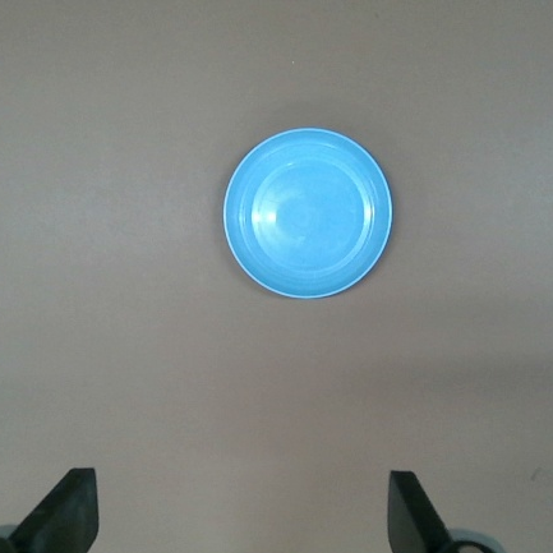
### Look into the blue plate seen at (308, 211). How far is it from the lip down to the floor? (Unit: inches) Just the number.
0.7

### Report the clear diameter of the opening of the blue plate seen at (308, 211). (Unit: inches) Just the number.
7.4

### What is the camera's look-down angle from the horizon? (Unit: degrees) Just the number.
86

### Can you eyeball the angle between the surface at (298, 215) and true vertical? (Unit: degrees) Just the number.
88

